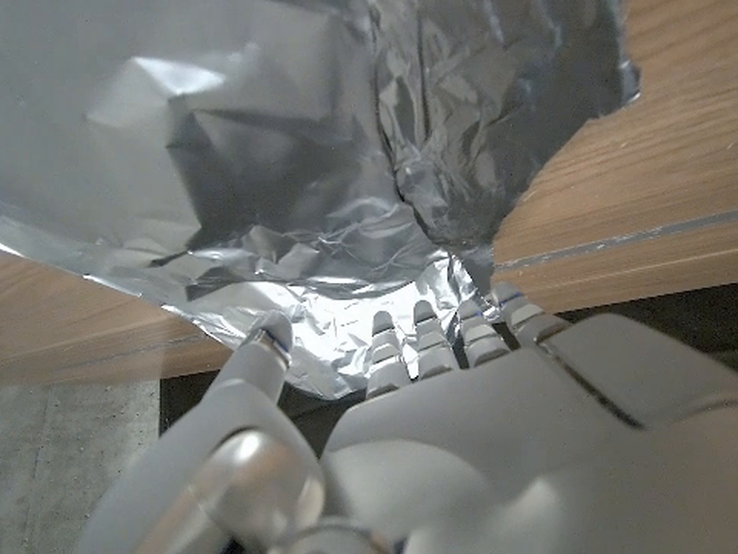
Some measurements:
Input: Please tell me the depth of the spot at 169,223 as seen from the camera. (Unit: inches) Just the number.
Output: 4.8
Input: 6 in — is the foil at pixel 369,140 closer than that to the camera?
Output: yes
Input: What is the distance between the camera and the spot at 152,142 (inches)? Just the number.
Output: 3.9
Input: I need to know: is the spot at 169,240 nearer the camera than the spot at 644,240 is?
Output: yes
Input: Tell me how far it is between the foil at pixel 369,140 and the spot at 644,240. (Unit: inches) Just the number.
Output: 9.7
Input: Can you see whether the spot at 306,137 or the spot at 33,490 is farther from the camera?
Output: spot at 33,490
